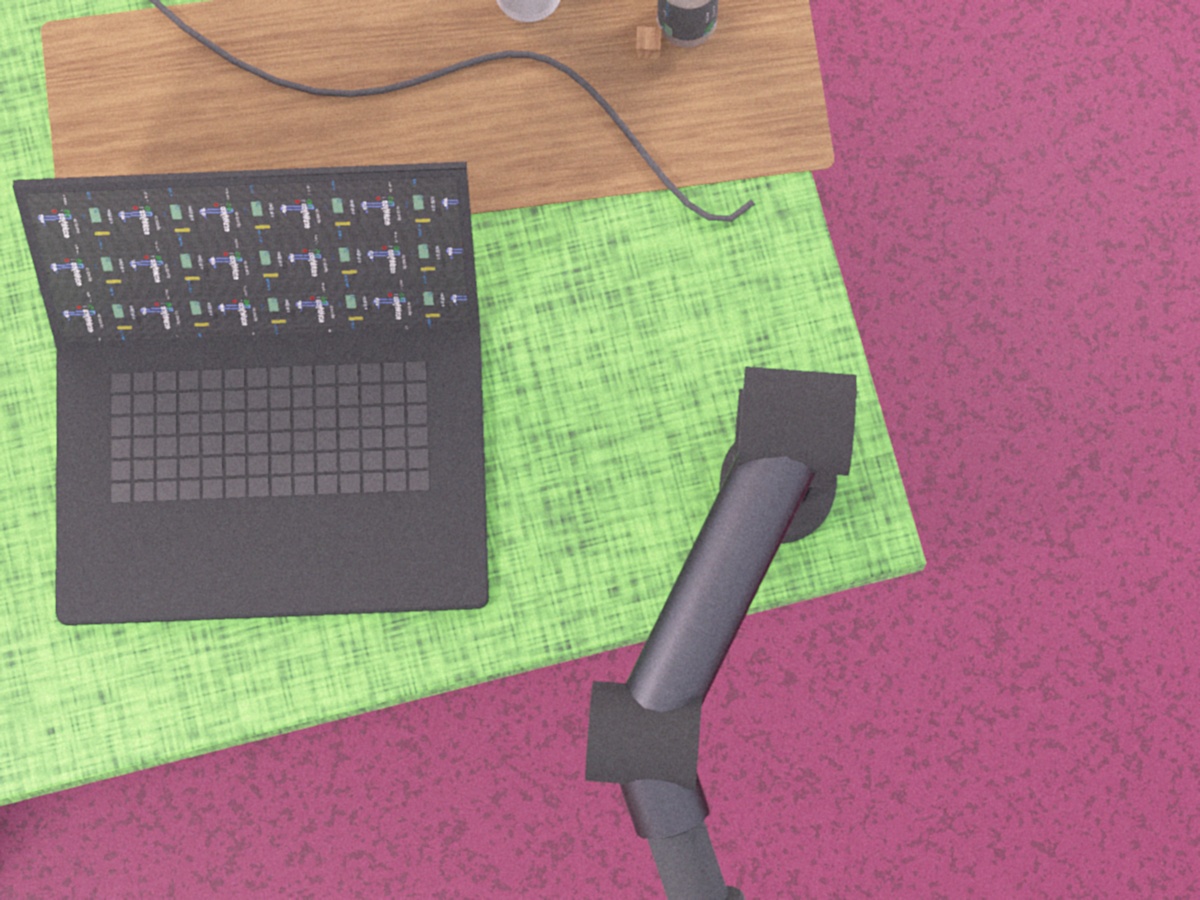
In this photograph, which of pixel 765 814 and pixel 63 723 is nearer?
pixel 63 723

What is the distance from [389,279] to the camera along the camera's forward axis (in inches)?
104.83

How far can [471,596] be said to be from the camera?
8.755 ft

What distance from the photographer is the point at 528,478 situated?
270.7 centimetres

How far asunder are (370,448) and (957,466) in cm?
86.8

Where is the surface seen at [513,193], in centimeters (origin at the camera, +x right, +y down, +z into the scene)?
(-7.4, -21.9, 277.1)

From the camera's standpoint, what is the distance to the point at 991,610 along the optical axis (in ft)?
10.907

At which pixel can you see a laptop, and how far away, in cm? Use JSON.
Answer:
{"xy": [263, 392], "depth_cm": 271.5}

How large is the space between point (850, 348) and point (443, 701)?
29.87 inches

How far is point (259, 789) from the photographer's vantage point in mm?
3281

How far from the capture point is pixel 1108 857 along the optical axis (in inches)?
128.23

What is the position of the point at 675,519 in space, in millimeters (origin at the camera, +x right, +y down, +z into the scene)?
(63, 58, 2697)

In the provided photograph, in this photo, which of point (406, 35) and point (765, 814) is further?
point (765, 814)

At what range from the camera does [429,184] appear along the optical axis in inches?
100.85

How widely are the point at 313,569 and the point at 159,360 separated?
0.224 meters

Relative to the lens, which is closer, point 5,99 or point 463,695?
point 5,99

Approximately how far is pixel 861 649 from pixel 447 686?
0.757 meters

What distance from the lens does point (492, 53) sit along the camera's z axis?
2799mm
